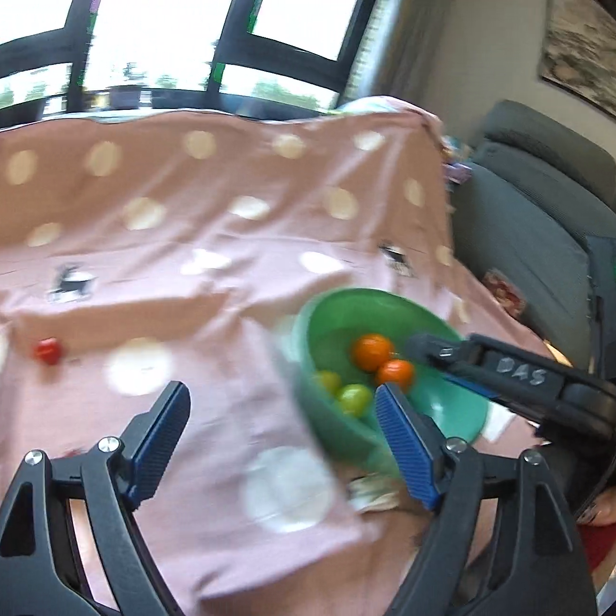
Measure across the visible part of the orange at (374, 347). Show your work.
Physical size ≈ 4.5 cm
Edges: (356, 365), (385, 337)
Size in pixels = √((385 - 356)² + (365 - 337)²) = 40 px
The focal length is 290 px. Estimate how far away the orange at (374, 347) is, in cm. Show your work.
Depth = focal length × physical size / size in pixels = 290 × 4.5 / 40 = 32.6 cm
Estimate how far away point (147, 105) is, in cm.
91.1
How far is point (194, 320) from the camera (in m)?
0.307
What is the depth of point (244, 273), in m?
0.398
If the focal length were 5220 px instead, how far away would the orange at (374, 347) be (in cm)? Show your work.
Depth = focal length × physical size / size in pixels = 5220 × 4.5 / 40 = 587.2 cm
